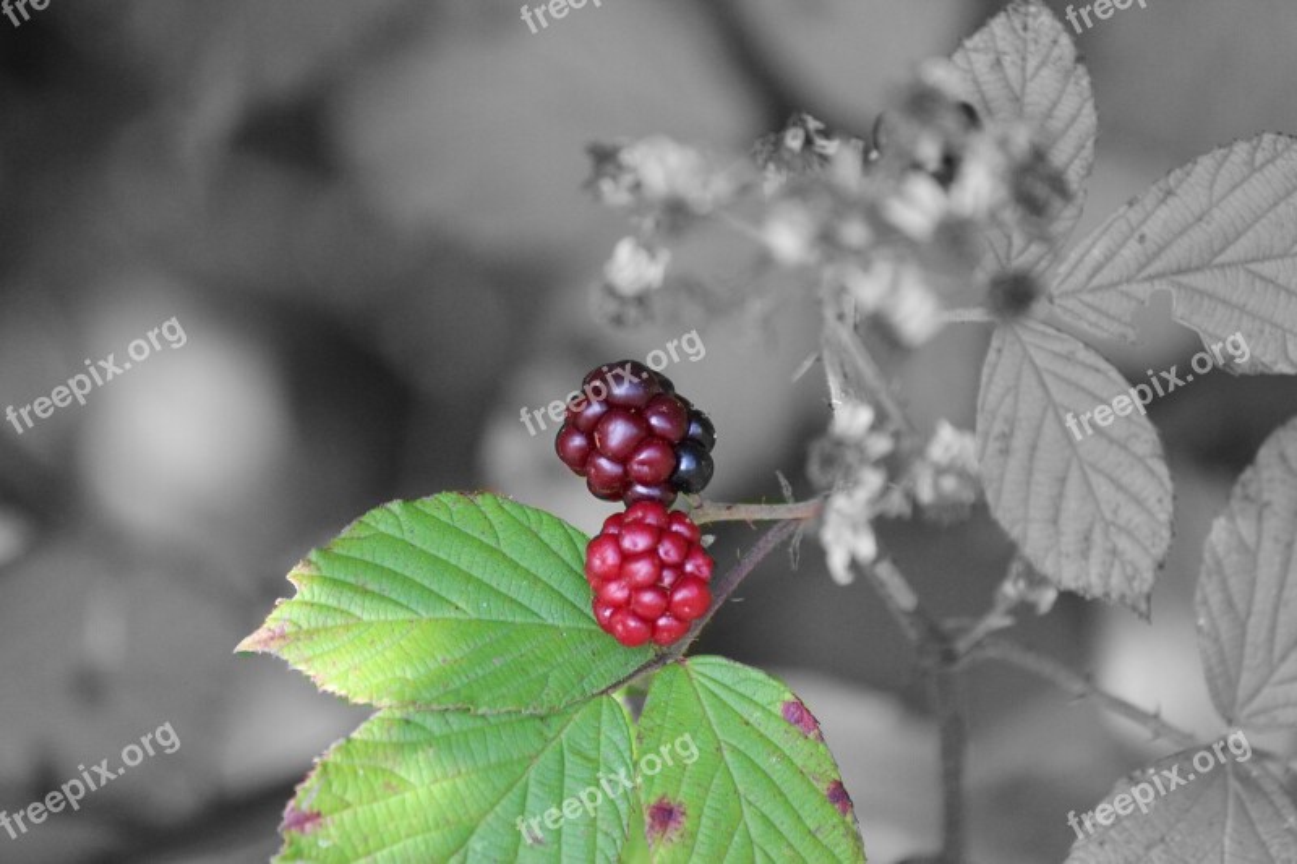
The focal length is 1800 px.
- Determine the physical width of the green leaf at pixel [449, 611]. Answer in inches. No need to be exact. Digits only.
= 1
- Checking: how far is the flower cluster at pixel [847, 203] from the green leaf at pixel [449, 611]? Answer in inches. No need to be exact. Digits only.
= 3
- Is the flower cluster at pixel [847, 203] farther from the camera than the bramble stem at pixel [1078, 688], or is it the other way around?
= bramble stem
